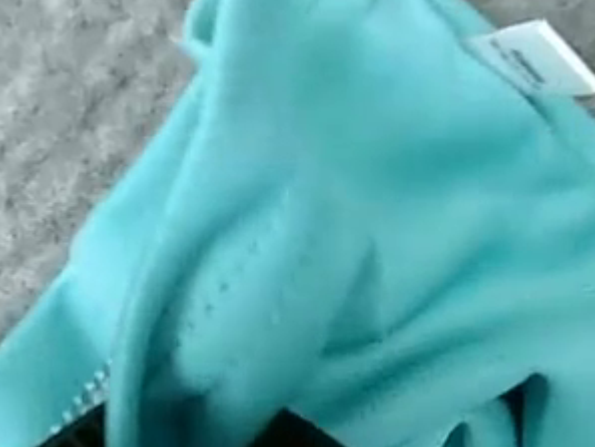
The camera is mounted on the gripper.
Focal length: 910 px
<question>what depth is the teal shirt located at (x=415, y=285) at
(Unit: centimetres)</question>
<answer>about 12.7 cm</answer>
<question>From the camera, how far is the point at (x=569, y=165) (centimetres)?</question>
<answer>about 13.3 cm</answer>
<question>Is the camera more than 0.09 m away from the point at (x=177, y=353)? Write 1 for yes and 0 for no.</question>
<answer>1</answer>
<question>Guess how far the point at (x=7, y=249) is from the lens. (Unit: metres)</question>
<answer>about 0.153 m</answer>
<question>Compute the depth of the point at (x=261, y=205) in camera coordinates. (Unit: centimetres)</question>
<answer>about 11.8 cm</answer>
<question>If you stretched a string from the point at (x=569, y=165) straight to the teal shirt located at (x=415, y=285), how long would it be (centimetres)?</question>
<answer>about 2.8 cm</answer>
